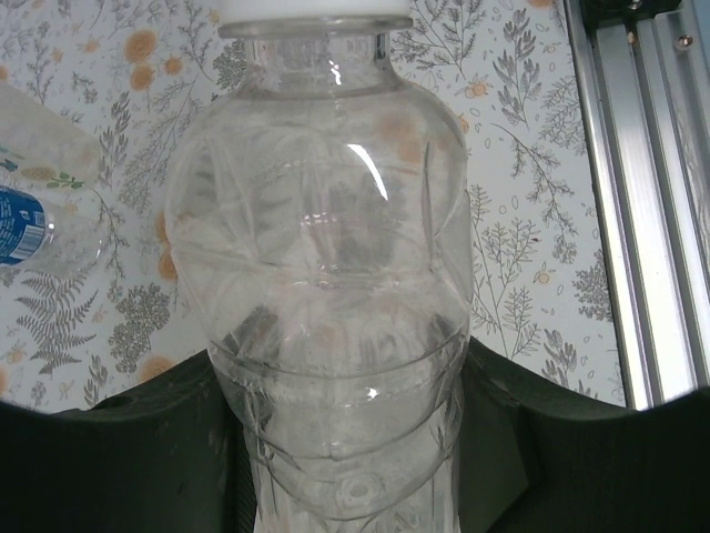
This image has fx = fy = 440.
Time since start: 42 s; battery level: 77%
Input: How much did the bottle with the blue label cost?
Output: Can't tell from the photo
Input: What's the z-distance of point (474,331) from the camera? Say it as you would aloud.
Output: Thirty-four centimetres.
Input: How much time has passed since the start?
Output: 42 s
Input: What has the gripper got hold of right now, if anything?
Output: A clear plastic bottle
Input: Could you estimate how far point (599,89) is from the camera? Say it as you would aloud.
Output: Thirty-five centimetres.
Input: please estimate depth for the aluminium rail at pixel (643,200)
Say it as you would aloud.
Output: Thirty-three centimetres.
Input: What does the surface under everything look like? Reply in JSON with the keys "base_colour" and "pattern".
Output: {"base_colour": "white", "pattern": "grey and orange plants and flowers"}
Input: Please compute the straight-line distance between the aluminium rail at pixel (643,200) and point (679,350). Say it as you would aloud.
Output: Eleven centimetres.
